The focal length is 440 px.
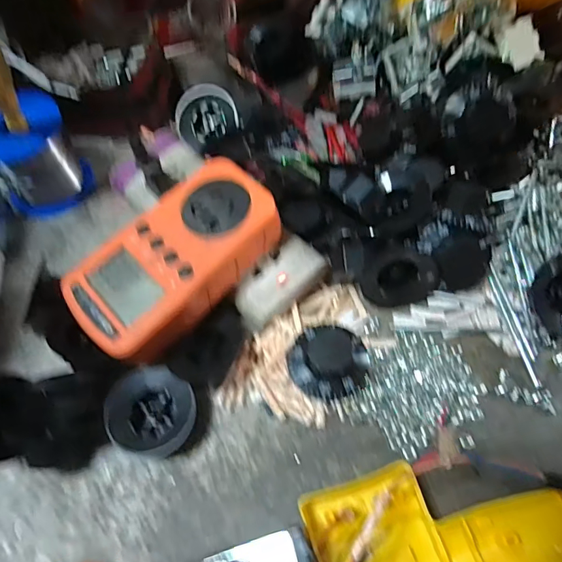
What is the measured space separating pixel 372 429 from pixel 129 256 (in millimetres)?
174

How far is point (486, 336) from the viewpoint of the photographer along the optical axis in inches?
11.18

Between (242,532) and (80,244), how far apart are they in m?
0.230

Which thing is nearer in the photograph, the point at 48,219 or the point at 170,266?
the point at 170,266

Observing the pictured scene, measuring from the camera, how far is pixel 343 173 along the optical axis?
12.01 inches

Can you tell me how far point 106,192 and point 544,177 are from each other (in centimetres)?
32.2

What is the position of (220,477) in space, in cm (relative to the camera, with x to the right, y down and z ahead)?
(-3.4, 11.1, 25.1)

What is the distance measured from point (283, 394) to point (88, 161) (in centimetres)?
25.4

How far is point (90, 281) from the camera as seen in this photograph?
0.256 m

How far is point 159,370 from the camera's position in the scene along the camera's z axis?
0.259 m

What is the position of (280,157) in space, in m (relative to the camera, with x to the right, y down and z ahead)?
(0.000, -0.099, 0.355)

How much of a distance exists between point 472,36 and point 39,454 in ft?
1.370

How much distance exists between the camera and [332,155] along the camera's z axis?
355 mm

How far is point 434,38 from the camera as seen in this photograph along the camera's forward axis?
35.1 centimetres

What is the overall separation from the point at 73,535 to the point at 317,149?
1.015 feet

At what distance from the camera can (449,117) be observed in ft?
1.002

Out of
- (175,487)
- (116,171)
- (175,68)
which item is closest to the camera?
(175,487)

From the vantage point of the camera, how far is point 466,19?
13.76 inches

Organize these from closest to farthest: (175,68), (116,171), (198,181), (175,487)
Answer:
(175,487), (198,181), (116,171), (175,68)

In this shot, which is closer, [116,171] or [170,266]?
[170,266]

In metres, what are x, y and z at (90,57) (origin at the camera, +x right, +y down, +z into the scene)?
(-0.168, -0.197, 0.391)

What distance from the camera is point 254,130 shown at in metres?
0.359
